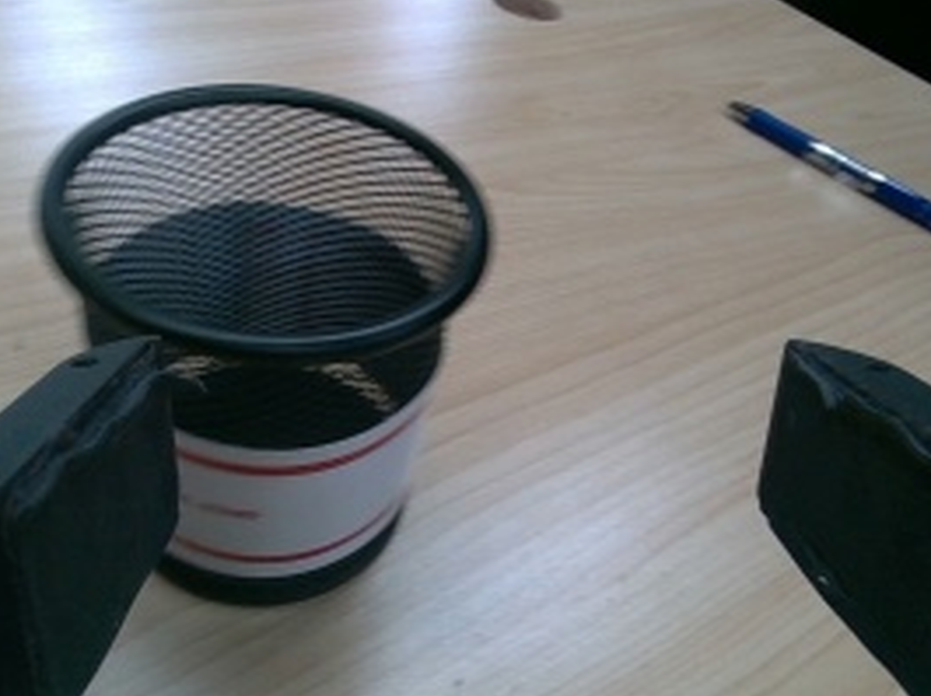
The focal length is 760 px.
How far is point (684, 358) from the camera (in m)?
0.296
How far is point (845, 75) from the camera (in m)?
0.526
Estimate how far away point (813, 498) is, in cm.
8.9
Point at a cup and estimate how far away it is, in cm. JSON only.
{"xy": [267, 232], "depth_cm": 18.6}
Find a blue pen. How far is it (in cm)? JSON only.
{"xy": [883, 190], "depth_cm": 40.6}
